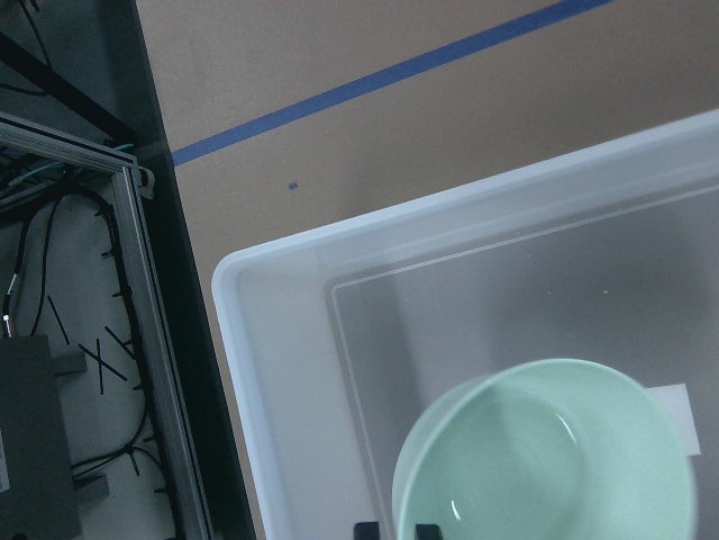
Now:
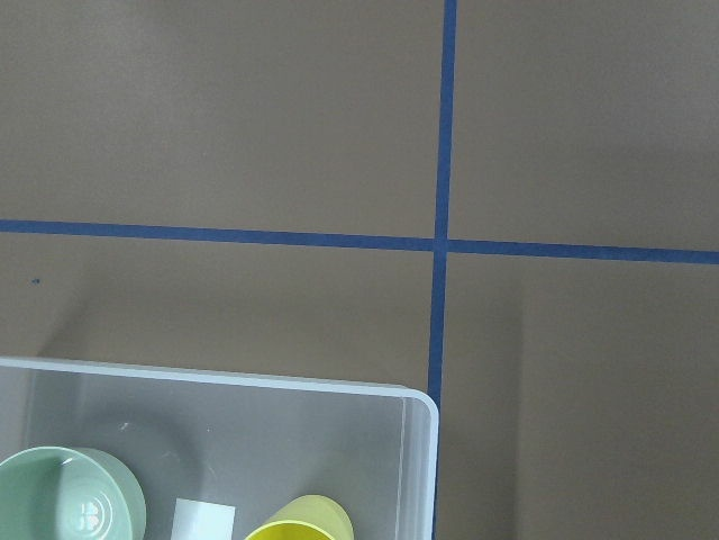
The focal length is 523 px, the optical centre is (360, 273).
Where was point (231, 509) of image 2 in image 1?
[681, 386]
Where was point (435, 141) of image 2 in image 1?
out of view
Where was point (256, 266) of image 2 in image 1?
[585, 47]
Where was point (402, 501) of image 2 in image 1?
out of view
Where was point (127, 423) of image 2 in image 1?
[478, 319]
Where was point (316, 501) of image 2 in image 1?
out of view
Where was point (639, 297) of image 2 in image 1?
out of view
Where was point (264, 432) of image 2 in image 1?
[690, 266]
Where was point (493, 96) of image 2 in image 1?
out of view
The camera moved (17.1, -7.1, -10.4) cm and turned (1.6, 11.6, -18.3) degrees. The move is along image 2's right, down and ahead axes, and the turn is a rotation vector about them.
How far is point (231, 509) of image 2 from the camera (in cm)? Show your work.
In image 1: (681, 386)
Lens distortion: small
Corrected for the turn = (681, 386) rotated by (-1.6, -11.6, 18.3) degrees = (505, 463)
Shift in x = 505 - 231 = 274 px
Pixels from centre = 505 - 360 = 145 px
Depth = (focal length × move right - pixels from centre × move ahead) / shift = (523 × 17.1 - 145 × (-10.4)) / 274 = (8943.3 - (-1508)) / 274 = 10451.3 / 274 = 38.1 cm
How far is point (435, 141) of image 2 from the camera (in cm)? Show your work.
In image 1: out of view, so can't triangulate
Estimated depth ≈ 40.3 cm
